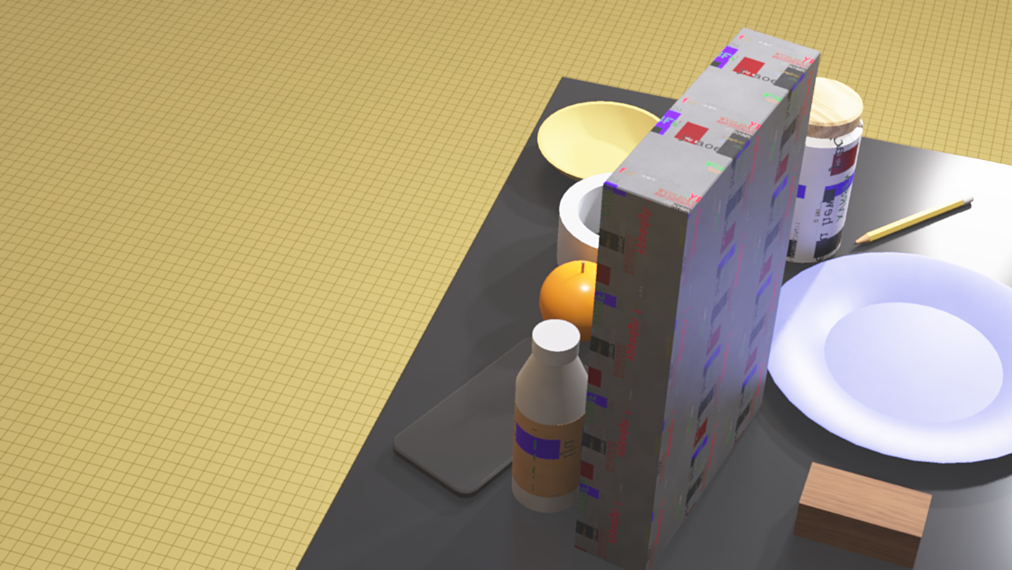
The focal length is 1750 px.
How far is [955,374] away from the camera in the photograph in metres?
1.294

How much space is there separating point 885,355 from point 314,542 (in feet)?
1.486

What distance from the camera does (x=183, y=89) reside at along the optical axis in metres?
2.926

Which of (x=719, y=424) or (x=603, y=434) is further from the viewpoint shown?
(x=719, y=424)

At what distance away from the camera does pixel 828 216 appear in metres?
1.360

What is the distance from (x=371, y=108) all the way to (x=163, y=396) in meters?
0.735

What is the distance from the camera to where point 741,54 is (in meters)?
1.067

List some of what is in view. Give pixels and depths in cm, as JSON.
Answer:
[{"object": "pencil", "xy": [916, 218], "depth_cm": 143.1}, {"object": "plate", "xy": [899, 355], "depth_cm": 130.8}]

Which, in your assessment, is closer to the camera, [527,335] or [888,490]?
[888,490]

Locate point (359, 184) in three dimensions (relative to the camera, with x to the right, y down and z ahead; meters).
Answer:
(-0.229, -0.157, 2.738)

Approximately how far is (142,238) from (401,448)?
1.497 meters

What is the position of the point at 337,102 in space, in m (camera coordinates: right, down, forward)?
(-0.281, -0.304, 2.909)

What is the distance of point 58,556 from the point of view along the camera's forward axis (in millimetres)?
2146

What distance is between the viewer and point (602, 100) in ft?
5.127

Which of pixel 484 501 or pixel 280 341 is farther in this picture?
pixel 280 341

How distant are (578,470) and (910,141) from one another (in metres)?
1.840

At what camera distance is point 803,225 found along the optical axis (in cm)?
136.2

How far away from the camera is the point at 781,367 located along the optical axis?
4.203 feet
